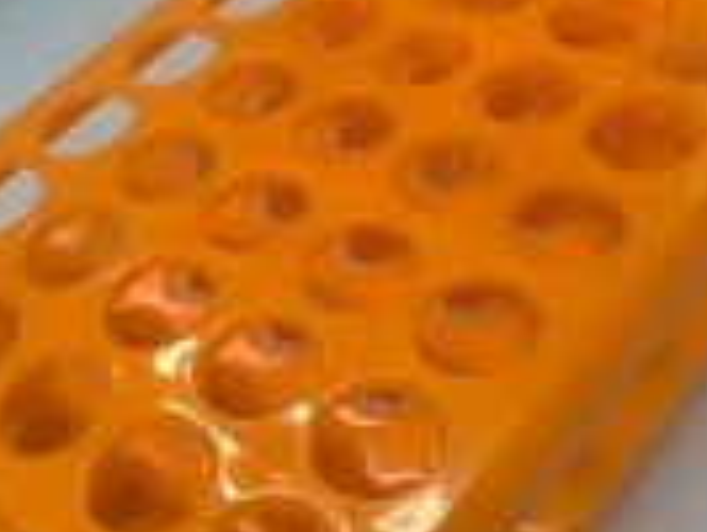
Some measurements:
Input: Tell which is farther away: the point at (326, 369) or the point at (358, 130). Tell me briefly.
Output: Probably the point at (358, 130).
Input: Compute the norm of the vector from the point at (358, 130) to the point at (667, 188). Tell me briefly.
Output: Straight line: 5.7 cm.
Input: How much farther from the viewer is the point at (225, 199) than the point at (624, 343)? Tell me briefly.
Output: It's 3.0 cm farther away.
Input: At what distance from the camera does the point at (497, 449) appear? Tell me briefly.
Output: That's 15.3 cm.
